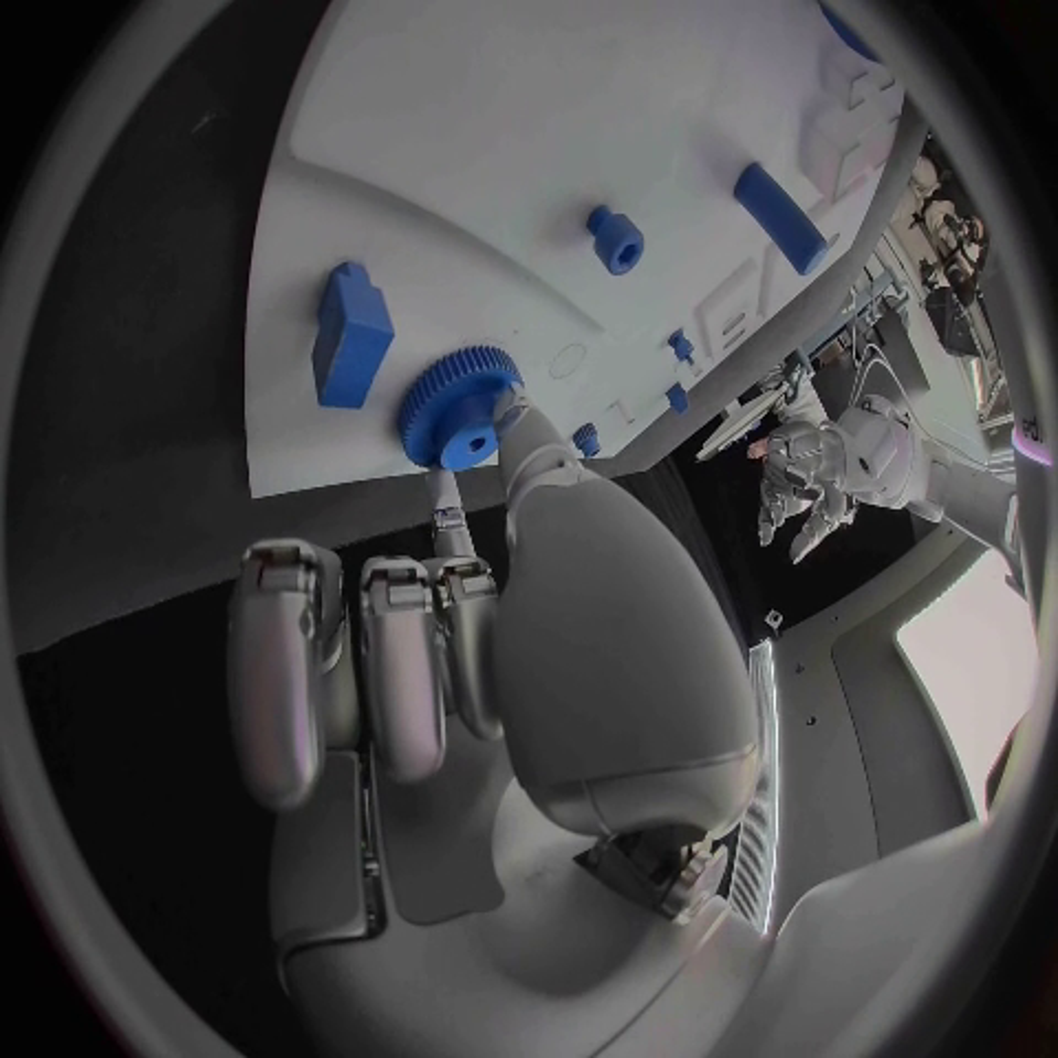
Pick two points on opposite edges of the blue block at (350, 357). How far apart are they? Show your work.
Real span ≈ 3.1 cm
Opposite edges: (344, 409), (363, 265)
Apparent span = sqrt((363 - 344)^2 + (409 - 265)^2) = 145 px
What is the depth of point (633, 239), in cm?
6.1
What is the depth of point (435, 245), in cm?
6.6
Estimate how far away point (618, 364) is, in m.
0.18
